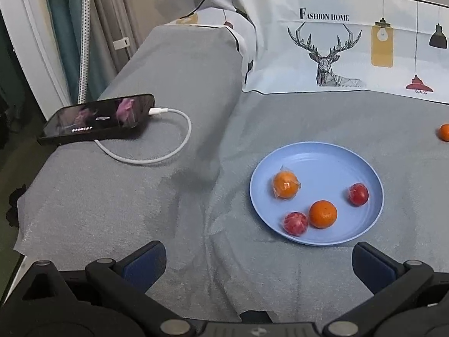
How wide is the plastic-wrapped red apple at (x=295, y=222), for grasping purposes?
=> 0.033 metres
Estimate the orange fruit at (x=323, y=214)'s real width, not how big it looks in the image.
=> 0.038 metres
Report the depth value at the blue plate.
=> 0.454 metres
